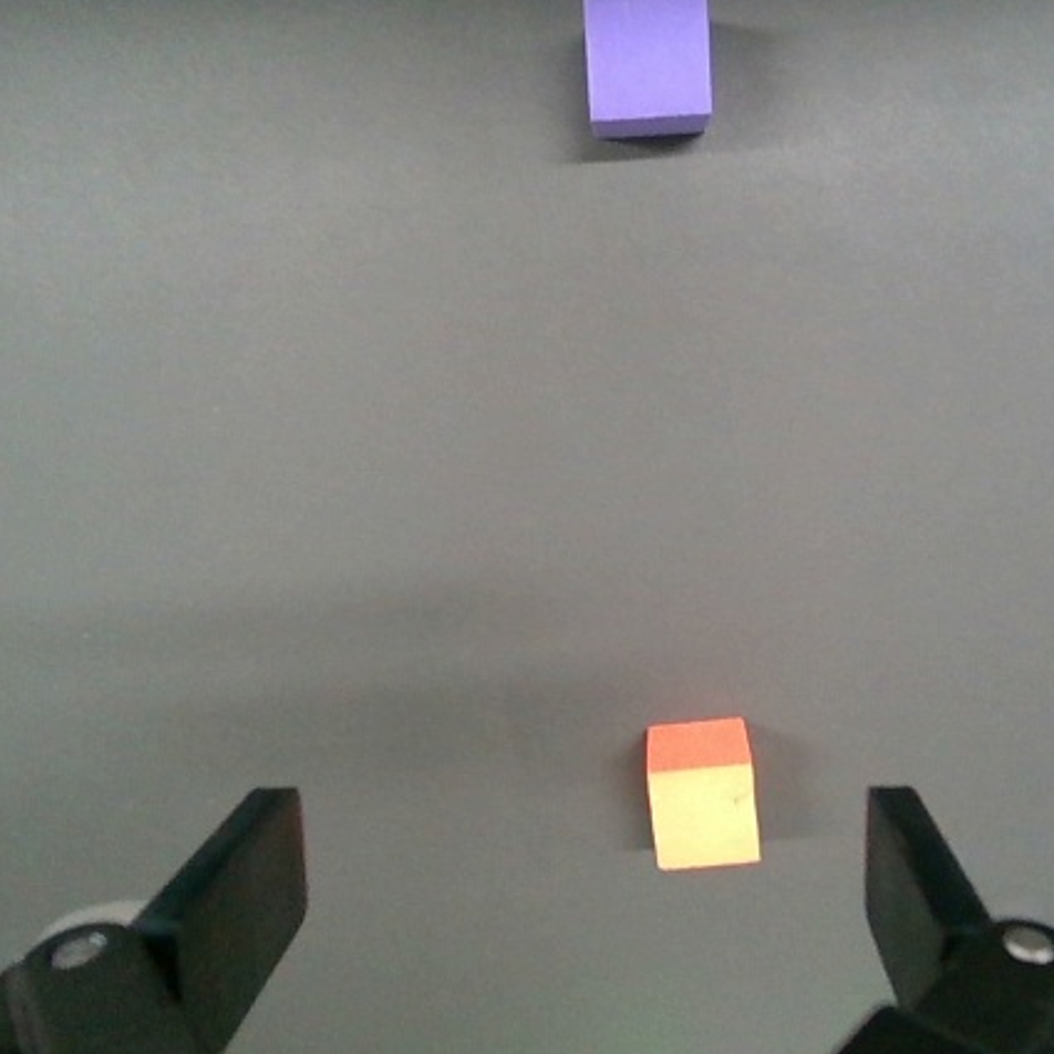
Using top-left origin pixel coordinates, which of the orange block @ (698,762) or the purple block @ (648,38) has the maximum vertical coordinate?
the orange block
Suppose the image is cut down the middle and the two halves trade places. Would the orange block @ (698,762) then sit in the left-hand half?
yes
